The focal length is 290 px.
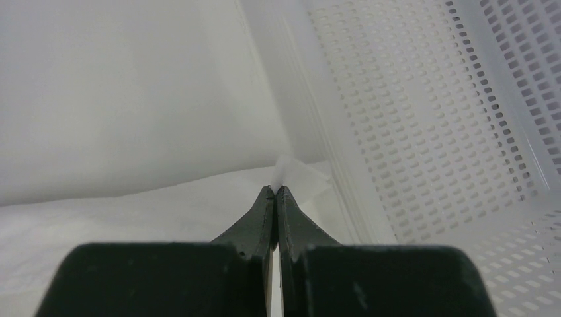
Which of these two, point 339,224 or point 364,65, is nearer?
point 339,224

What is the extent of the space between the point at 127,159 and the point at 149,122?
3.9 cm

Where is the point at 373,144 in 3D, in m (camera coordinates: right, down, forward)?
(0.092, -0.015, 0.280)

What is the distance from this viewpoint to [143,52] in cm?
27.5

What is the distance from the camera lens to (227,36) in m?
0.286

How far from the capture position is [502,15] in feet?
0.935

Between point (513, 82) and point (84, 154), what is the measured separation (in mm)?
423

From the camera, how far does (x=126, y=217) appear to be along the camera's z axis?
24.5cm

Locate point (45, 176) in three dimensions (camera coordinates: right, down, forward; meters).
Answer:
(-0.205, 0.014, 0.248)

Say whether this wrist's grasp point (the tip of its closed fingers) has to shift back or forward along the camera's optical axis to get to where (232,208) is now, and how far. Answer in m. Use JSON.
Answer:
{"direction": "forward", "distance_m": 0.110}

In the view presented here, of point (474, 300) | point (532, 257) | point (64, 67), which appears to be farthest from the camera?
point (64, 67)

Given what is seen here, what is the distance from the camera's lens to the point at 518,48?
0.281m

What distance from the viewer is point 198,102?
10.70 inches

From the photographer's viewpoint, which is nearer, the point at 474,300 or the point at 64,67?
the point at 474,300

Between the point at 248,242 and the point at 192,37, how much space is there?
26.3 centimetres

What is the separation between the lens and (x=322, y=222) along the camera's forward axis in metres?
0.264

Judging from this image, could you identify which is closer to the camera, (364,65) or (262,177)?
(262,177)

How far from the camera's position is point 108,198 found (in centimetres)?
24.4

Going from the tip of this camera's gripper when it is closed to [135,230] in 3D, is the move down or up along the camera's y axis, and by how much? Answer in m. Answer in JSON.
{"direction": "down", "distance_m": 0.044}

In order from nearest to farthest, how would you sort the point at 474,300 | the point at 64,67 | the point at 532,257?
the point at 474,300 → the point at 532,257 → the point at 64,67

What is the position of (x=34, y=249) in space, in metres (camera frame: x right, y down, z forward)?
(-0.203, 0.074, 0.235)

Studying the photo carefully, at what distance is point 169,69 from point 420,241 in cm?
29.0

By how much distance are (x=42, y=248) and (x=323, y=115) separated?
0.890 feet

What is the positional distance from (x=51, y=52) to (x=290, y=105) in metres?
0.231

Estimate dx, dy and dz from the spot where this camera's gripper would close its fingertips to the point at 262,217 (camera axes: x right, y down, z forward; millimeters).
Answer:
(-5, 3, -51)

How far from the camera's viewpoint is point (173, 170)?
0.850 ft

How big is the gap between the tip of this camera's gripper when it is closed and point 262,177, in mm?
113
